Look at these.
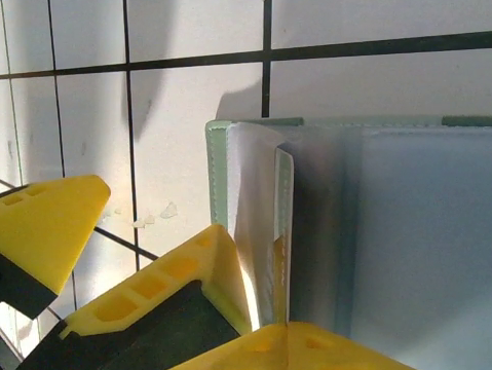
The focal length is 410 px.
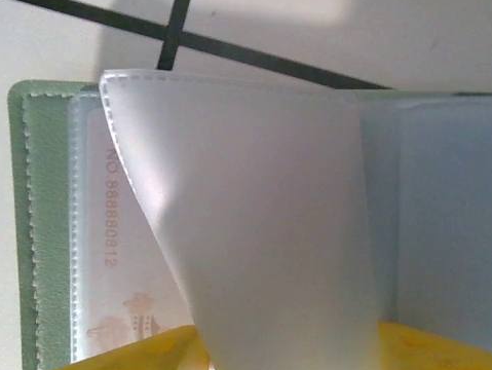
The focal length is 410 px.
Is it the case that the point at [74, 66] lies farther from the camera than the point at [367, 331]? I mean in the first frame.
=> yes
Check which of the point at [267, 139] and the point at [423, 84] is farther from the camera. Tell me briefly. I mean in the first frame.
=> Farther: the point at [267, 139]
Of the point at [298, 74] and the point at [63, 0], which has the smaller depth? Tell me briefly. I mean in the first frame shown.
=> The point at [298, 74], by the look of it.
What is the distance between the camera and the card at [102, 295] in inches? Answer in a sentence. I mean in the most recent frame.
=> The depth is 3.8 inches.
